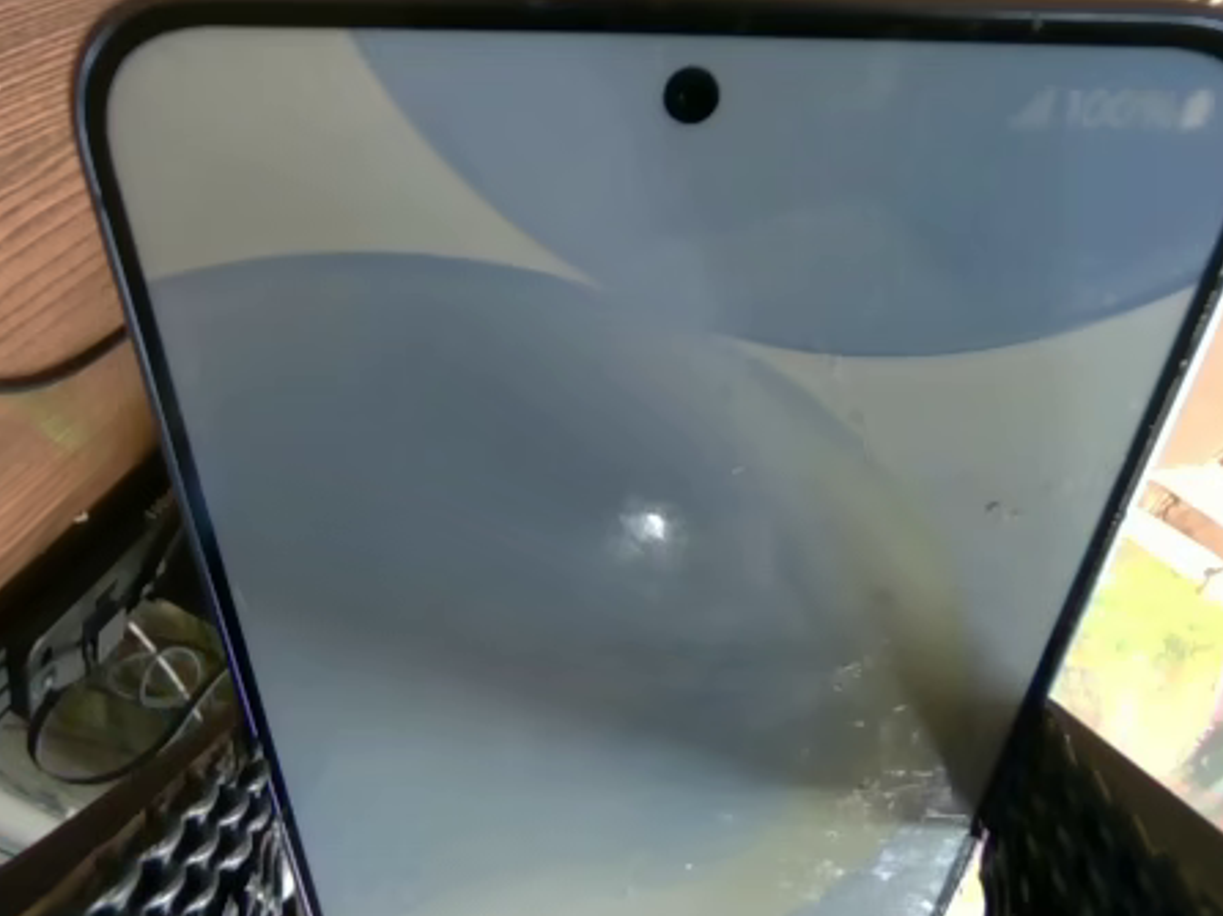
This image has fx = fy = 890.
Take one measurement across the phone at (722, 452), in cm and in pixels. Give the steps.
Actual size ≈ 7.5 cm
Endpoints: (168, 452), (1147, 452)
Size in pixels = 1147 - 168 = 979 px
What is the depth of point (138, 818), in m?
0.066
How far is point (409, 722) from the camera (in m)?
0.084
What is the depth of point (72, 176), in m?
0.276
